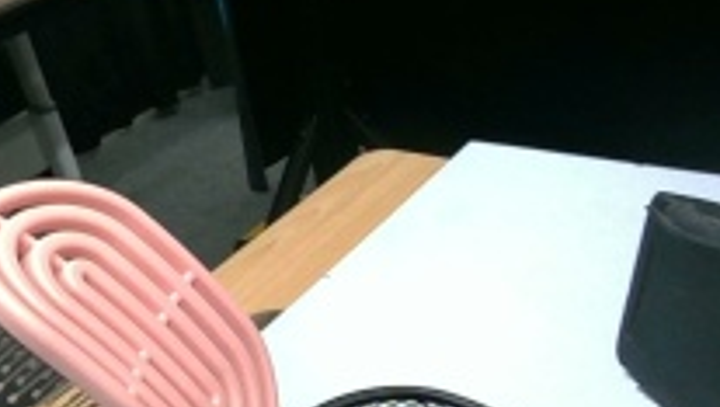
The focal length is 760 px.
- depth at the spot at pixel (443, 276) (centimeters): 48
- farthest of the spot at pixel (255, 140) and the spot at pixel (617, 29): spot at pixel (255, 140)
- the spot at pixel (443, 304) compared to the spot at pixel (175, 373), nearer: spot at pixel (175, 373)
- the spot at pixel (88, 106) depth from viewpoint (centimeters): 227
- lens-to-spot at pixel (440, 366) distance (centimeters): 41
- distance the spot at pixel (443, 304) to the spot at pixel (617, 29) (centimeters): 89
